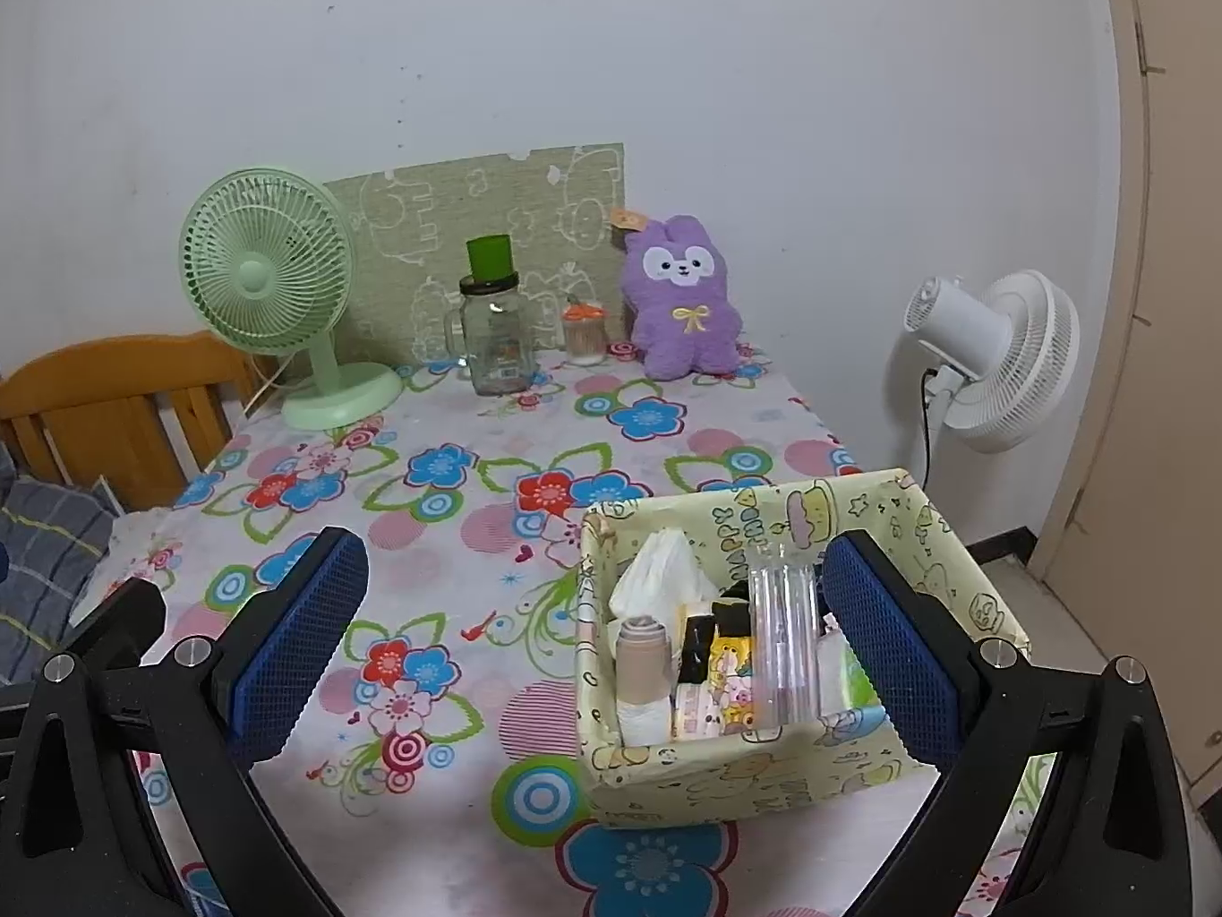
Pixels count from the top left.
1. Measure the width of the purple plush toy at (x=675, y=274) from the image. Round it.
12 centimeters
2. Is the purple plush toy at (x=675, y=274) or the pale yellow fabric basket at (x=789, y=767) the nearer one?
The pale yellow fabric basket
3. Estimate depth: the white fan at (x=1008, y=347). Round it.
62 centimeters
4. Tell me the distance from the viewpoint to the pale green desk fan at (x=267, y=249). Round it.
48 centimeters
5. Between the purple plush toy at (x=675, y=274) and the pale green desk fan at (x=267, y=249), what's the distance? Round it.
47 centimeters
